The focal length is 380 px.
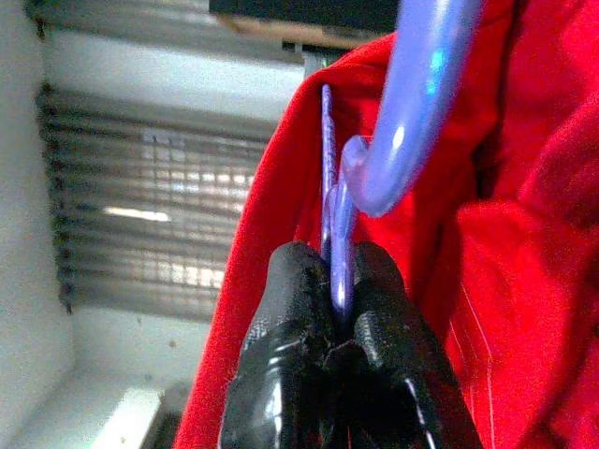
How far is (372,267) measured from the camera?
2.95 inches

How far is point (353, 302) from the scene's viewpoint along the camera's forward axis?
0.07 m

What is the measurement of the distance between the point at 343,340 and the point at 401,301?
0.01 metres

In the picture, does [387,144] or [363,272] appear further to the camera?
[363,272]

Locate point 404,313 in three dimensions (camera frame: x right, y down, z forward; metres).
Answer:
(0.018, 0.016, 0.065)

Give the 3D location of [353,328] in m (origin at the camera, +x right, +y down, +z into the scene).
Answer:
(0.010, 0.019, 0.067)

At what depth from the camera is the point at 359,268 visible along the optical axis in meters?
0.07

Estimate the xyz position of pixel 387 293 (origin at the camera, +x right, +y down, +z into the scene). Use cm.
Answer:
(1.6, 1.3, 6.9)

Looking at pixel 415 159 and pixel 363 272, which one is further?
pixel 363 272

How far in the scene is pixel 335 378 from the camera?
0.195 ft

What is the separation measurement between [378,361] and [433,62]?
0.04 meters

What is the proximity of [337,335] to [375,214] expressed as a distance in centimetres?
2.3

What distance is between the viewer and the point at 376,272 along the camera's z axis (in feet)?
0.24

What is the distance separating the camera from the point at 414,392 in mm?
54

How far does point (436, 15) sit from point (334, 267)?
0.04m

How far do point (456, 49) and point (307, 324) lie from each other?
0.04m

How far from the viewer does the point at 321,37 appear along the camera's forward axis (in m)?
0.82

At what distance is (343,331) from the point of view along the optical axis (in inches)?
2.61

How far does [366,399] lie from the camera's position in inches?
2.31
